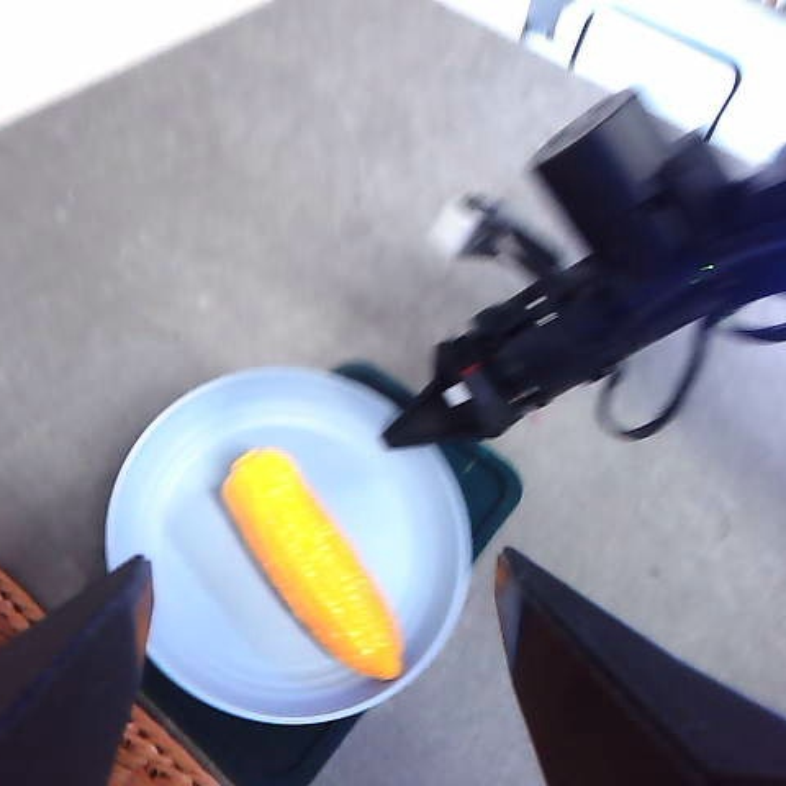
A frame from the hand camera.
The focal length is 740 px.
**Report the longest visible dimension of the corn at <310, 562>.
A) 8.8cm B) 15.1cm**
B) 15.1cm

**Does the width of the corn at <310, 562> exceed 7.4cm?
A) Yes B) No**
B) No

**Camera distance of the plate at <185, 541>?
A) 46.1cm B) 29.4cm**
A) 46.1cm

